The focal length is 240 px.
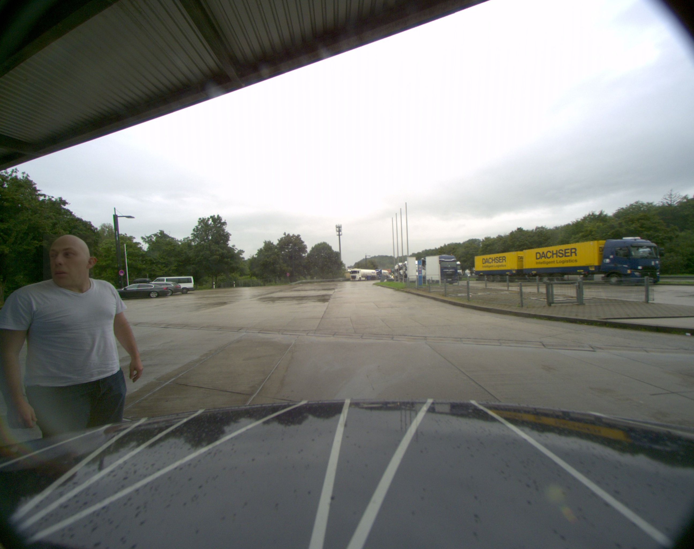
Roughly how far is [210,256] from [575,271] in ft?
158

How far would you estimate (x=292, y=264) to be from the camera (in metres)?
58.4

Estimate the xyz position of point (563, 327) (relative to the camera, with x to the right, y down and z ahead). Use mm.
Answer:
(6101, 1411, 6919)

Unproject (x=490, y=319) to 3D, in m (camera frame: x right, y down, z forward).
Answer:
(4.92, 1.47, 8.41)

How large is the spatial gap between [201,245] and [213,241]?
2.17 m

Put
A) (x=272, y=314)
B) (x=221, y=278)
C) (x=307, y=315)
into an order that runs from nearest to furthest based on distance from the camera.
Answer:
(x=307, y=315), (x=272, y=314), (x=221, y=278)

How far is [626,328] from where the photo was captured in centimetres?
601

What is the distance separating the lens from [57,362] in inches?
54.9

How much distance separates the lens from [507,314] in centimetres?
851

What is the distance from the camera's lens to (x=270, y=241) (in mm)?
56281

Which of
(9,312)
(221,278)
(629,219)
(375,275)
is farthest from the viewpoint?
(375,275)

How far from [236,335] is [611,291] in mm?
12850

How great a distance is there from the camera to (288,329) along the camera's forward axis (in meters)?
7.64

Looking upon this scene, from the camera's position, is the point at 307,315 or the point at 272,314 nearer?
the point at 307,315

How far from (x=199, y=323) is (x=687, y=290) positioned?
92.0 ft

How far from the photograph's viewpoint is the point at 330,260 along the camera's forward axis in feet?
229

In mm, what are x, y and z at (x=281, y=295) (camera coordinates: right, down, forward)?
(-5849, 1618, 21195)

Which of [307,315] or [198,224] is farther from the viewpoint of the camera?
[198,224]

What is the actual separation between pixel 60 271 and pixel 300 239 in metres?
60.5

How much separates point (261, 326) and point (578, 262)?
29.3 m

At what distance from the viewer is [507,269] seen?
1250 inches

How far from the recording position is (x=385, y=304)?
517 inches

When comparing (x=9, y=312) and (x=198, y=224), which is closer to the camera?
(x=9, y=312)
